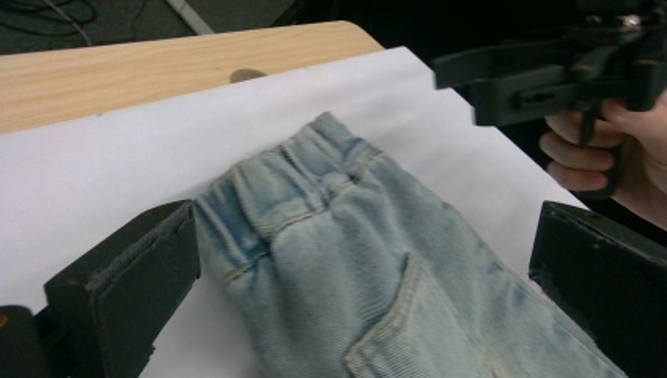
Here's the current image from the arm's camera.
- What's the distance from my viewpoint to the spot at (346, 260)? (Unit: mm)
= 180
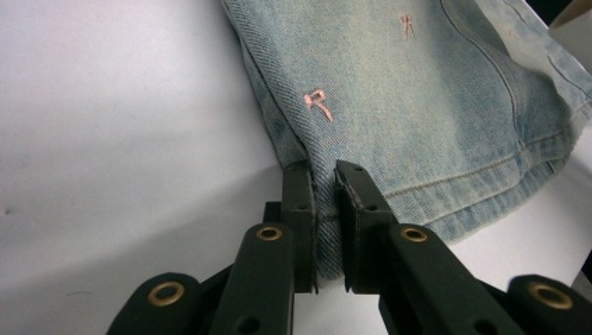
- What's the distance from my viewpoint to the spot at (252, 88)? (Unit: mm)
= 129
